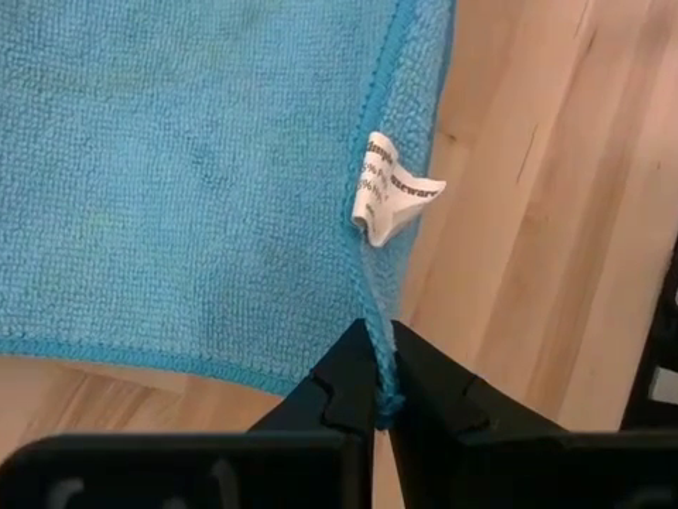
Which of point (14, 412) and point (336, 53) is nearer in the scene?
point (14, 412)

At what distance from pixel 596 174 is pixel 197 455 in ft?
0.93

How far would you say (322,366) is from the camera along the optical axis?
0.08 m

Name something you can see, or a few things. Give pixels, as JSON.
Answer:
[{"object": "white tag", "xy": [391, 200]}]

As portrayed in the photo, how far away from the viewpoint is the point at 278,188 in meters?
0.16

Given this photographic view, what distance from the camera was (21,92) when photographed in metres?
0.13

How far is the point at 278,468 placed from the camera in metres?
0.04

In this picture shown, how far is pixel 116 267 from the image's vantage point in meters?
0.14

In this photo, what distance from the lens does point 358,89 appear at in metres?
0.17

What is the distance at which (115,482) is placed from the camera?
0.116ft

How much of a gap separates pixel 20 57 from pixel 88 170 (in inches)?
1.43

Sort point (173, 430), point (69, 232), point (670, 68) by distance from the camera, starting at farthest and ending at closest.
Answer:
point (670, 68), point (173, 430), point (69, 232)

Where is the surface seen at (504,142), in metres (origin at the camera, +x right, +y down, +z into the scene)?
(0.082, -0.055, 0.226)

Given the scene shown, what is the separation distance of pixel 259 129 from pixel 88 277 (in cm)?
7.5

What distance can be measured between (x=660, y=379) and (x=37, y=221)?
1.162 ft

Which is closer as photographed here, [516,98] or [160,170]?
[160,170]

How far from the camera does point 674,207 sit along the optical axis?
30.0 centimetres

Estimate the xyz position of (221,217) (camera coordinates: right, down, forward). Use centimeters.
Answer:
(-4.1, -1.3, 15.8)
